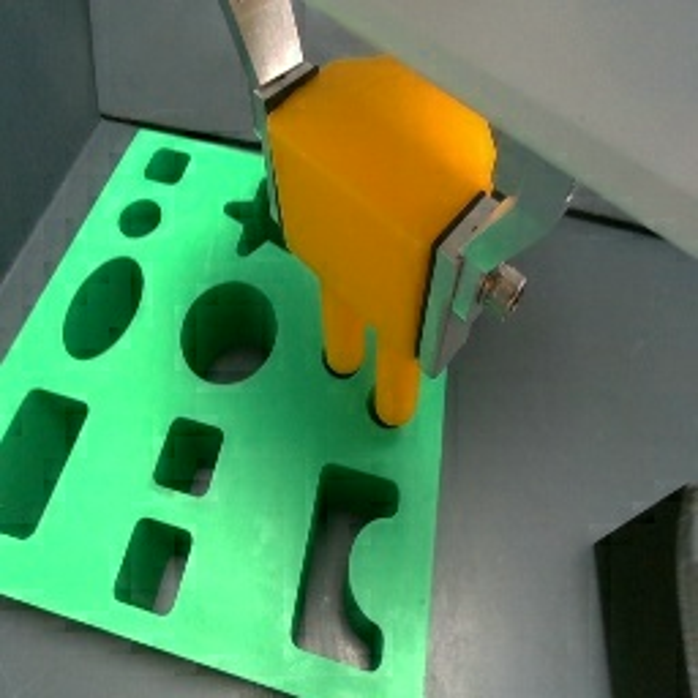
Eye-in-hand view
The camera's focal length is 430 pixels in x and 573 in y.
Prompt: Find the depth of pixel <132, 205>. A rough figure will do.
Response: 273 mm

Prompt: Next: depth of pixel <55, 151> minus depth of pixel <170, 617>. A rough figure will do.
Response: 167 mm

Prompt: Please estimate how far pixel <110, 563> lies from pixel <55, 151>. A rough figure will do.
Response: 280 mm

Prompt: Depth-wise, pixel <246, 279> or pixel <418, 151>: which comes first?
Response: pixel <418, 151>

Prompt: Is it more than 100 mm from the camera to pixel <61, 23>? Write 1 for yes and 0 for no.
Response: 1

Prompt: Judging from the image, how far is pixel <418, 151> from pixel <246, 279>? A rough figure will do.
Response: 144 mm

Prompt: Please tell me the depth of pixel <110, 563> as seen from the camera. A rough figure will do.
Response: 182 mm

